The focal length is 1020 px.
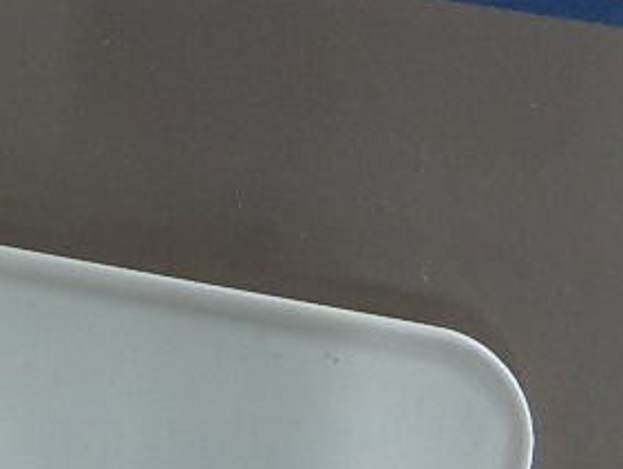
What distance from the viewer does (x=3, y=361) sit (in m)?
0.344

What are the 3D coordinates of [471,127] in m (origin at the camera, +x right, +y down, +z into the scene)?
(0.054, -0.036, 0.344)

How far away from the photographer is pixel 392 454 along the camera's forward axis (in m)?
0.347

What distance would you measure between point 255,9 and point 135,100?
51 mm

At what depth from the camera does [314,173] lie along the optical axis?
34.4 cm

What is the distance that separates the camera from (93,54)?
0.341m

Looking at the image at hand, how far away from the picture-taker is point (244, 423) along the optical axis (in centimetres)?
34.6

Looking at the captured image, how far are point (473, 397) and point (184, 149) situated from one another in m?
0.125

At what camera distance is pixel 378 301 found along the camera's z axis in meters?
0.347

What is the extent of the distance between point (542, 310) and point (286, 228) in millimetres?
89

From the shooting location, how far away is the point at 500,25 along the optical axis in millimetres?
342

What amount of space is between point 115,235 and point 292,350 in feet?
0.232

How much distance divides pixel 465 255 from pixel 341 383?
5.9cm

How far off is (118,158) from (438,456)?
145 mm

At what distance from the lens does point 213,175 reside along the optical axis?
34.4 cm

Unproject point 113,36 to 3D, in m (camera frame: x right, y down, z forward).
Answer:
(-0.068, -0.067, 0.340)

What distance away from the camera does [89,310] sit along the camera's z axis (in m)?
0.343

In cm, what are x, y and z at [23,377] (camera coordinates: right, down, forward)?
(-9.7, 4.8, 34.4)
